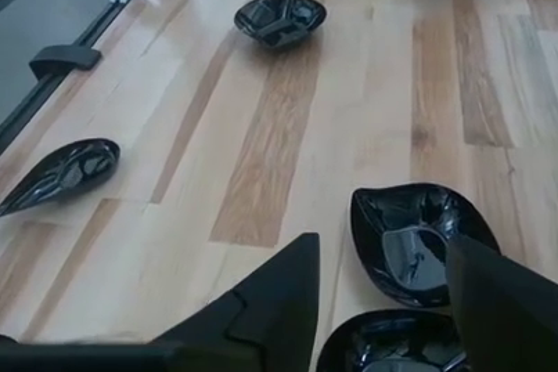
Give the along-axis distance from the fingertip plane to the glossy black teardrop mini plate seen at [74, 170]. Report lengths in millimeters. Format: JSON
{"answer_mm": 211}
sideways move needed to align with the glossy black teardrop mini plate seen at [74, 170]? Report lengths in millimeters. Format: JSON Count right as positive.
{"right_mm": -207}
